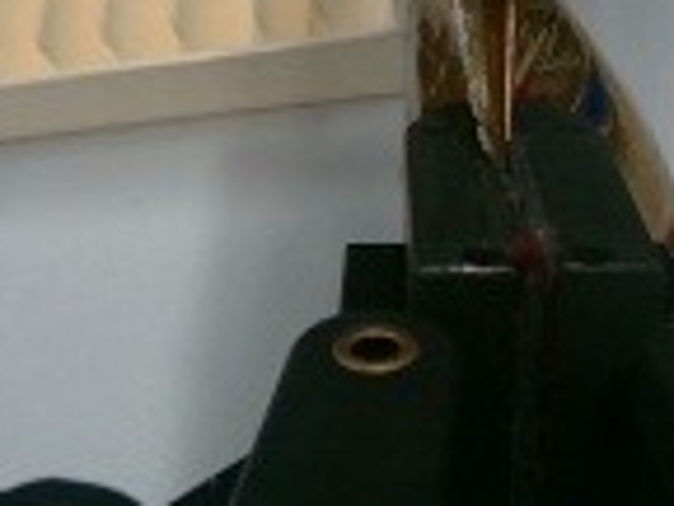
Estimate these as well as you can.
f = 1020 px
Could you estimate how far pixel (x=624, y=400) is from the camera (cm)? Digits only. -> 8
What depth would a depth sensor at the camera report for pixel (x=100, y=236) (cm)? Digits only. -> 38
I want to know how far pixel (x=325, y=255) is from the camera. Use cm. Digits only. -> 35
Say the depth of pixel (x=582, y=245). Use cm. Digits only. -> 8
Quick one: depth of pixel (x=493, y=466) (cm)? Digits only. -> 9
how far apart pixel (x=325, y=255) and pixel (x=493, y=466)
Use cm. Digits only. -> 27
